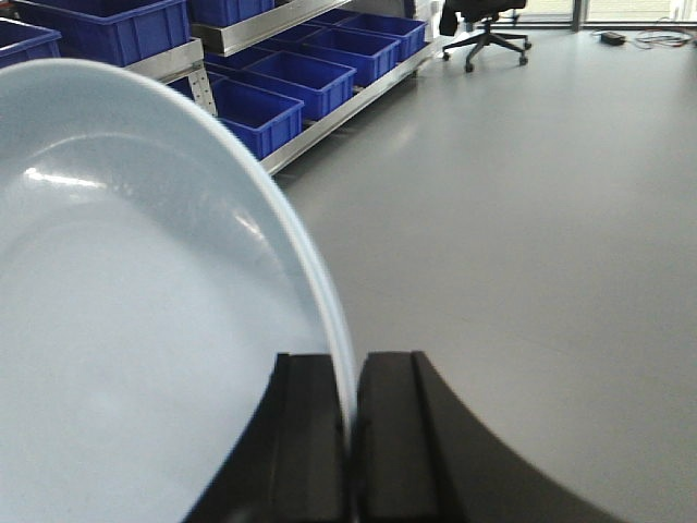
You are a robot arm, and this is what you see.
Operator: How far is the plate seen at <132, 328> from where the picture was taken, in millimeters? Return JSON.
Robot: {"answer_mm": 153}
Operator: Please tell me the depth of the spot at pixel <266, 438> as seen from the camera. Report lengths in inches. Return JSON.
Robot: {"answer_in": 3}
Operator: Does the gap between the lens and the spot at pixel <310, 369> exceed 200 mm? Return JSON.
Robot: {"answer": false}
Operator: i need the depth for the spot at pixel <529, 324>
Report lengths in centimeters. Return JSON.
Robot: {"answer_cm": 152}
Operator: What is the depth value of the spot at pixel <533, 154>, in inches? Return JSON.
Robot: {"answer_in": 94}
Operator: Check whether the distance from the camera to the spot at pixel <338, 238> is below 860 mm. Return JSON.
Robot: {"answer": false}
